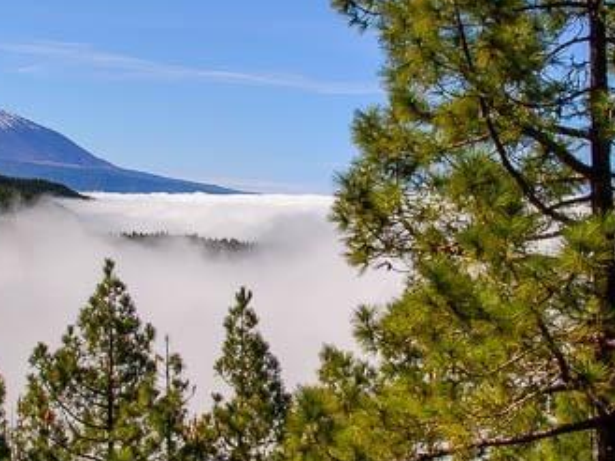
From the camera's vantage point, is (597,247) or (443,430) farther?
(443,430)

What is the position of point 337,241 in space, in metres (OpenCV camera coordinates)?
(0.26, 0.09, 7.68)

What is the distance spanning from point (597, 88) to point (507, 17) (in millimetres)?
872

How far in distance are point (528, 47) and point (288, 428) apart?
366 cm

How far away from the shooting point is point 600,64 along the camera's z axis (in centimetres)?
701

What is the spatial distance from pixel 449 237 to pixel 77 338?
22772mm

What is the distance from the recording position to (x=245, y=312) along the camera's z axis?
2979 centimetres

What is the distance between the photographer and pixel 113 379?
28.2m

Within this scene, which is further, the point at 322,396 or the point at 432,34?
the point at 322,396

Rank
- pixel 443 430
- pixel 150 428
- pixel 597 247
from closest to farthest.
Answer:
pixel 597 247 < pixel 443 430 < pixel 150 428

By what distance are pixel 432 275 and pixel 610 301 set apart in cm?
147

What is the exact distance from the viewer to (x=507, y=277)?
6140mm

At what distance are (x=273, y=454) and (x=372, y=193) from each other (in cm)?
1922

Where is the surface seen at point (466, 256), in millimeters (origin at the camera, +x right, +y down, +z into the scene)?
(1142, 187, 6552)

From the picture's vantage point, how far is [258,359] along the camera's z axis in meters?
29.1

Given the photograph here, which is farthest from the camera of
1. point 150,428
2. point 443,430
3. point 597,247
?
point 150,428

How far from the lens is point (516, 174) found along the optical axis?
6.52 meters

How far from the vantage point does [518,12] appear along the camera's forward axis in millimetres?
6708

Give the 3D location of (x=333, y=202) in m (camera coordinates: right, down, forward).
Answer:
(0.22, -0.23, 7.50)

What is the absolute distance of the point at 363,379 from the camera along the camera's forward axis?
28.1 feet

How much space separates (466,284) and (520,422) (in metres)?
1.59

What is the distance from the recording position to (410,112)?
23.1ft

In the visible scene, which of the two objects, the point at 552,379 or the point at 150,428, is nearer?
the point at 552,379
